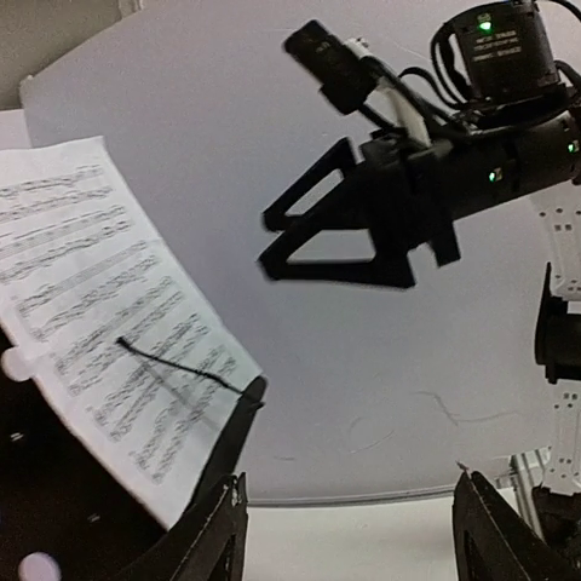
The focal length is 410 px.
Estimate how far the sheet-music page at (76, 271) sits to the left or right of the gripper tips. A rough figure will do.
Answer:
21 cm to the left
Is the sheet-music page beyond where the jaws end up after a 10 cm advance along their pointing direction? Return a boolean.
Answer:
True
